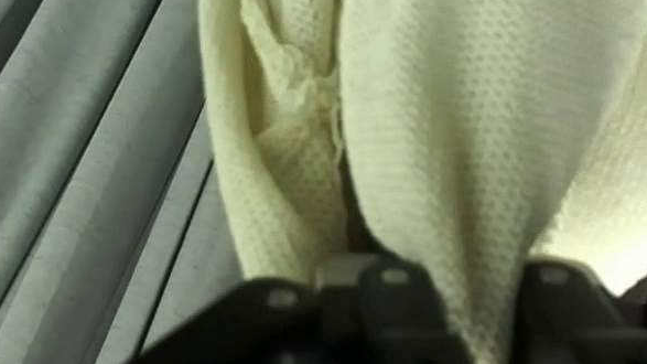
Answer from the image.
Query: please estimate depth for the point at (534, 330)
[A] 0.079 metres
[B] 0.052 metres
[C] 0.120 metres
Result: C
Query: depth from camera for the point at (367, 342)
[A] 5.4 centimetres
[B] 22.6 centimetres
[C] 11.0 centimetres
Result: C
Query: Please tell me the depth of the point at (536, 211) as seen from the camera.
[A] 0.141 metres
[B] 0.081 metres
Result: A
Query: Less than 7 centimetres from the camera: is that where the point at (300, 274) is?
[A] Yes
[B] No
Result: B
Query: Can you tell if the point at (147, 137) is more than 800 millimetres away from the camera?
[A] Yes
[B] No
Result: A
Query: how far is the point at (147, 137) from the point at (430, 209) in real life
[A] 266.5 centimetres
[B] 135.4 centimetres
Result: B
